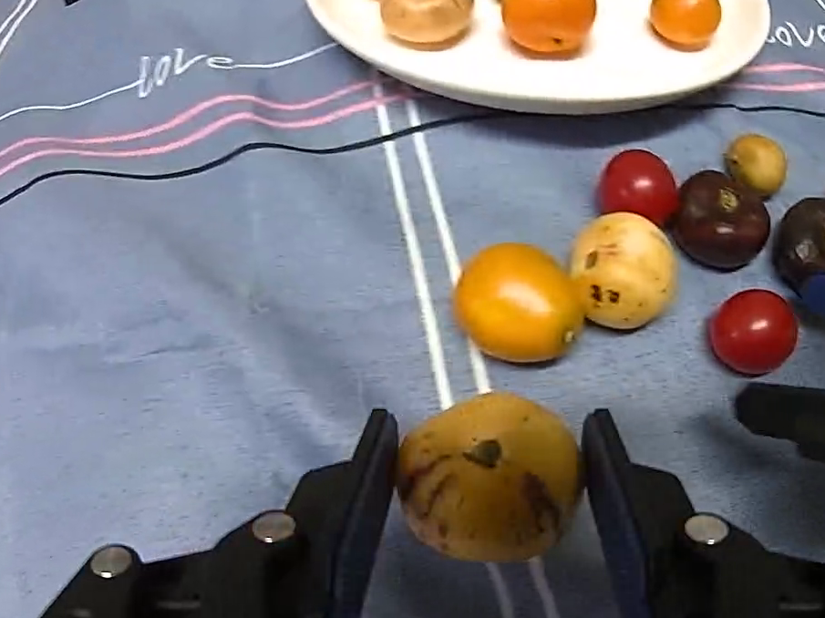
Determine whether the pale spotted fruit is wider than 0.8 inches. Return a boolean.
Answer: true
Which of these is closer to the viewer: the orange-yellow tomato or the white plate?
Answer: The orange-yellow tomato is nearer.
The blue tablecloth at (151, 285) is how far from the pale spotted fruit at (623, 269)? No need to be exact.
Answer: 7 inches or so.
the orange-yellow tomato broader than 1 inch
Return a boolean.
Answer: true
